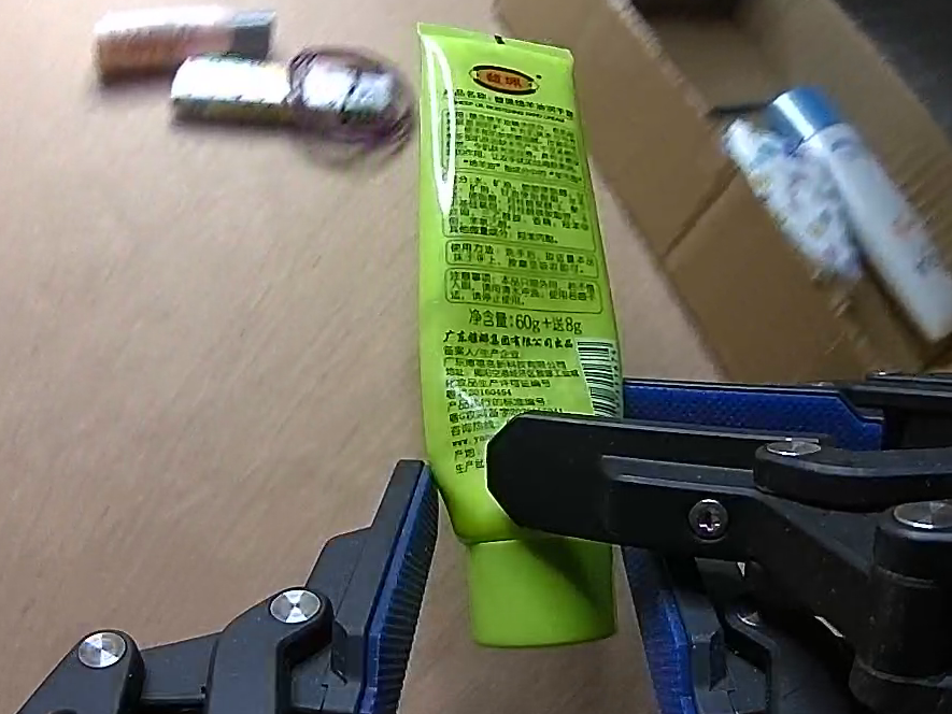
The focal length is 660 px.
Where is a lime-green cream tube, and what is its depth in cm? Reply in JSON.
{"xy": [514, 269], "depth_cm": 13.3}
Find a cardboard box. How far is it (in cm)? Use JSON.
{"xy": [682, 12], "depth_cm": 34.6}
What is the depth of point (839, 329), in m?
0.185
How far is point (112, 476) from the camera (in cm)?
15.2
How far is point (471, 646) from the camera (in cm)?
16.7
